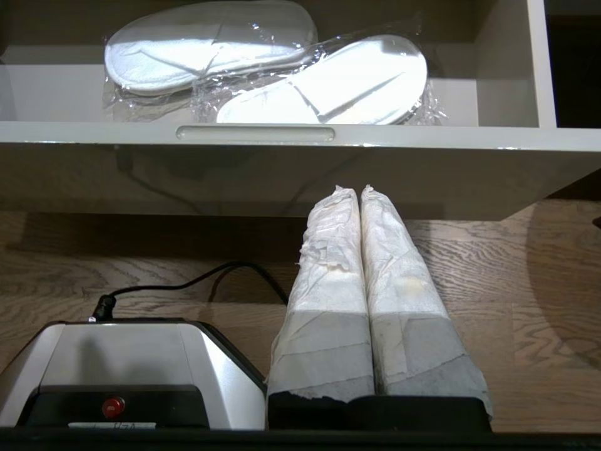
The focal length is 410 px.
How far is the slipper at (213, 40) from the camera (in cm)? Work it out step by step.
True span ≈ 27.1 cm
Endpoints: (105, 65), (311, 19)
Span in pixels = √((311 - 105)² + (65 - 19)²) = 211 px
Distance from the camera = focal length · true span / span in pixels = 410 · 27.1 / 211 = 52.7 cm
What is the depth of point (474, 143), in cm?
29.5
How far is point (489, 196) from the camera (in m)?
0.401
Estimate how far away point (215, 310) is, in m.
0.881
